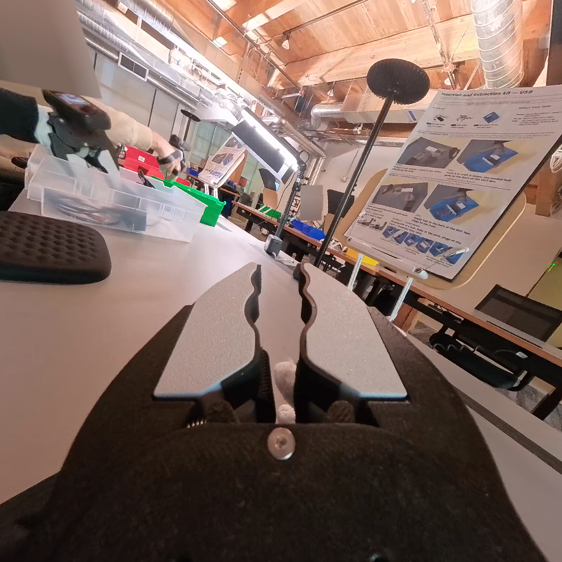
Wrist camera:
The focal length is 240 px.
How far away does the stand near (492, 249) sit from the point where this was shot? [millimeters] 433 mm
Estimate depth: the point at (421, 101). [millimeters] 2951 mm
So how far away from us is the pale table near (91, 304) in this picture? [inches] 10 in
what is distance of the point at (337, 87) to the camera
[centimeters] 454 cm
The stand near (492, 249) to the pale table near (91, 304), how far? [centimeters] 62 cm
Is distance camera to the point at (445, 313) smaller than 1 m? No
